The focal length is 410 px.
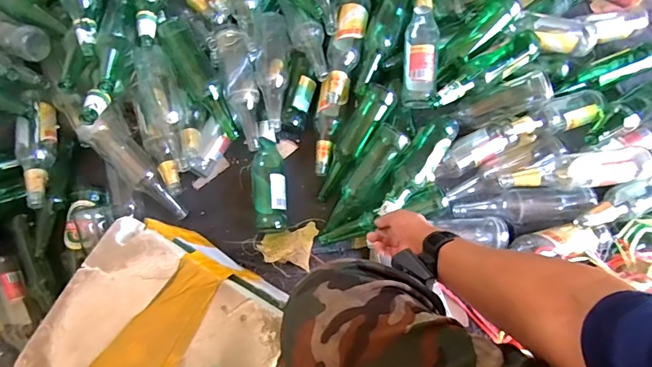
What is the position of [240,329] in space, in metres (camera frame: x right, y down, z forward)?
(-0.122, 0.208, 0.582)

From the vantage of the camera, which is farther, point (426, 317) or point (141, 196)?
point (141, 196)

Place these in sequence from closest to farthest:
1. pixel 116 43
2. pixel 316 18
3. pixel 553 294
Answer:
pixel 553 294
pixel 116 43
pixel 316 18

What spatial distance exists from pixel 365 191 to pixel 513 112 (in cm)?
35.4

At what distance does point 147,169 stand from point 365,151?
44.3cm

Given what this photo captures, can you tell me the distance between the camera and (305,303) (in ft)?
1.095

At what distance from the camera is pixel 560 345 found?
1.132ft

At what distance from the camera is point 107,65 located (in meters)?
0.718

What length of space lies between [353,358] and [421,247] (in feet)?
1.041

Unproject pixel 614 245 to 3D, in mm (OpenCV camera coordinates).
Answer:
(533, 114, 755)

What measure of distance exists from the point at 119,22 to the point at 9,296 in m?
0.570

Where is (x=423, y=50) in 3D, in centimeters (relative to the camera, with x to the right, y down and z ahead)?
(19.0, -26.0, 79.9)

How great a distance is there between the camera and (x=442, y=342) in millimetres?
324

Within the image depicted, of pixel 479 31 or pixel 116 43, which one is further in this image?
pixel 479 31

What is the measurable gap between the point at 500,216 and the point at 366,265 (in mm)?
520

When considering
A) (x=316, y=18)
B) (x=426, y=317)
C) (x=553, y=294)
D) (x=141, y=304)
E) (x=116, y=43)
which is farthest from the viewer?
(x=316, y=18)

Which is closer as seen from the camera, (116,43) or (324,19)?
(116,43)

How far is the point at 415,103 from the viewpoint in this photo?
84.2 centimetres

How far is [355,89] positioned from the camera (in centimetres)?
85.9

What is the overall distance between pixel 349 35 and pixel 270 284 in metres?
0.523

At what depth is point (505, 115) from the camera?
85.9 cm

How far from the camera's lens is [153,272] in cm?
60.6

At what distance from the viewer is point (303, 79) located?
87.2 centimetres
